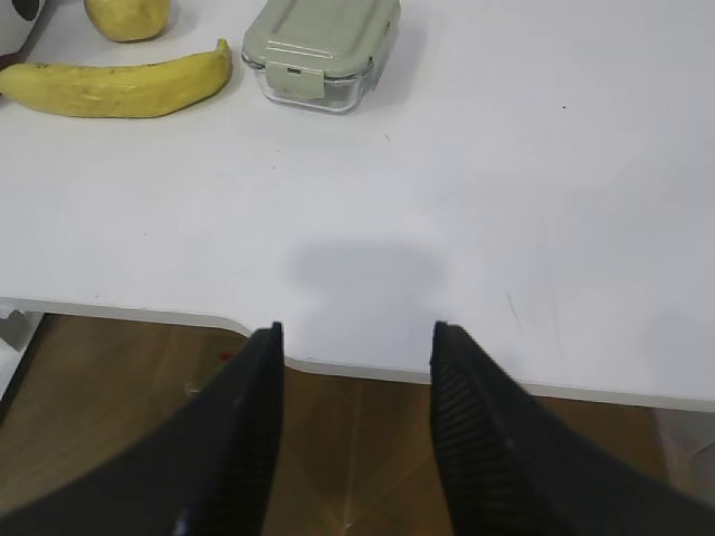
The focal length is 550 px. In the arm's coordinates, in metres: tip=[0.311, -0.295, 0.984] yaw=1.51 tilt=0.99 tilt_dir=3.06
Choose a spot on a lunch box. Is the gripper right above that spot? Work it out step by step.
Lunch box: pixel (322, 50)
Spot straight below the gripper: (340, 496)
Gap right in the image ≈ -0.014 m
Gap up in the image ≈ 0.298 m
Image right, in the arm's axes = (cos(yaw), sin(yaw)) = (cos(1.51), sin(1.51)) = (0.061, 0.998)
Image up, in the arm's axes = (-sin(yaw), cos(yaw)) = (-0.998, 0.061)
Move = gap right × image right + gap up × image up = -0.014 × (0.061, 0.998) + 0.298 × (-0.998, 0.061) = (-0.298, 0.004) m
New position = tip + move = (0.311, -0.295) + (-0.298, 0.004) = (0.013, -0.291) m
Length of the move = √((-0.298)² + 0.004²) = 0.298 m
Lined up (within 0.02 m)? 0.298 ≥ 0.02, so no
